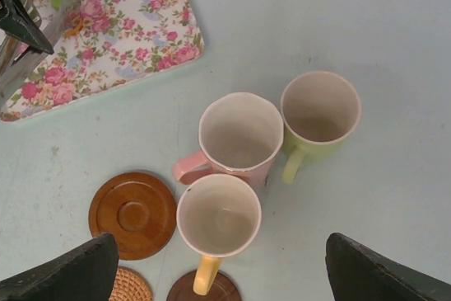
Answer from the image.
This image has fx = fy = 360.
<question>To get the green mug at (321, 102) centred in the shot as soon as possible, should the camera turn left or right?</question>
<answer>right</answer>
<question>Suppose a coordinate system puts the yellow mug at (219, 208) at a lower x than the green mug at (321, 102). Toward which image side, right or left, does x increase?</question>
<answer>right</answer>
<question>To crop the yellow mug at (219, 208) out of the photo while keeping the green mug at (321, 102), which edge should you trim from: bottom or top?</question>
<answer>bottom</answer>
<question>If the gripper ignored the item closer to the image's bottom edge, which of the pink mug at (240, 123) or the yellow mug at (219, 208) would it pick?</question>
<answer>the pink mug</answer>
